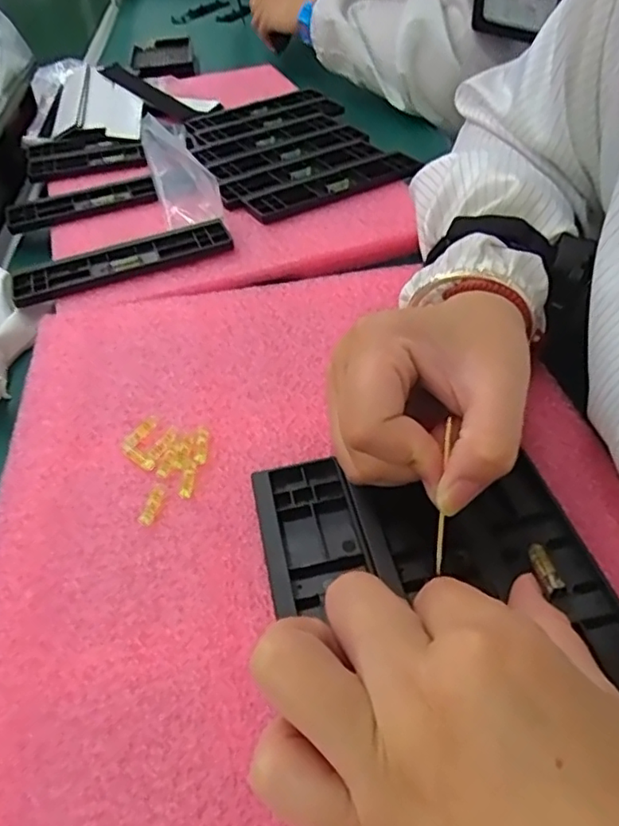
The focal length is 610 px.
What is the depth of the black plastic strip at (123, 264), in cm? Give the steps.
Endpoints: (12, 292), (228, 233)
Real size ~ 16.6 cm
Apparent size = sqrt((228 - 12)**2 + (292 - 233)**2) = 224 px
Distance = focal length * real size / apparent size = 610 * 16.6 / 224 = 45.2 cm
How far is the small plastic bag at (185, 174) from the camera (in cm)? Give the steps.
Endpoints: (147, 113), (181, 227)
Real size ~ 10.3 cm
Apparent size = sqrt((181 - 147)**2 + (227 - 113)**2) = 119 px
Distance = focal length * real size / apparent size = 610 * 10.3 / 119 = 52.8 cm
